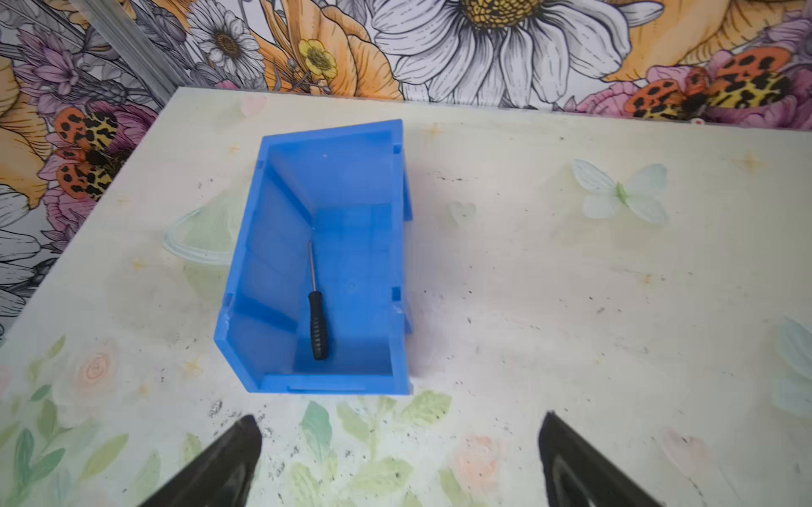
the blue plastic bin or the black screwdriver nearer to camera the black screwdriver
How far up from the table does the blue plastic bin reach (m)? approx. 0.112 m
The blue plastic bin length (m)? approx. 0.240 m
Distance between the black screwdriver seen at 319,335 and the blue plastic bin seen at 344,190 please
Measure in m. approx. 0.168 m
